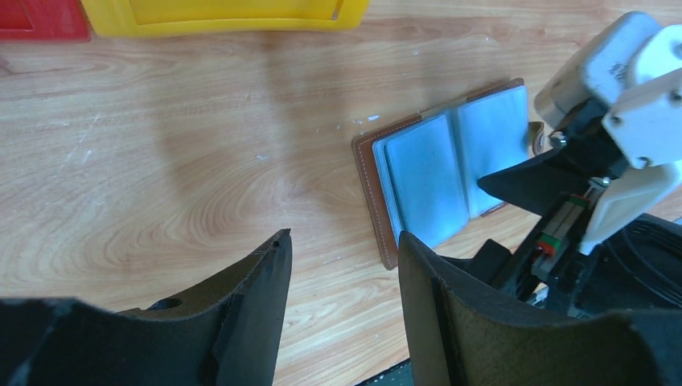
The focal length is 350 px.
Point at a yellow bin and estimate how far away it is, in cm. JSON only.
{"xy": [121, 18], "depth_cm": 13.0}
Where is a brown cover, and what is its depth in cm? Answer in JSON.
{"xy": [363, 141], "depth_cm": 23.2}
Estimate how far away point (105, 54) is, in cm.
16.1
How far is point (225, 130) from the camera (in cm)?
19.3
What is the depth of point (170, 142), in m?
0.182
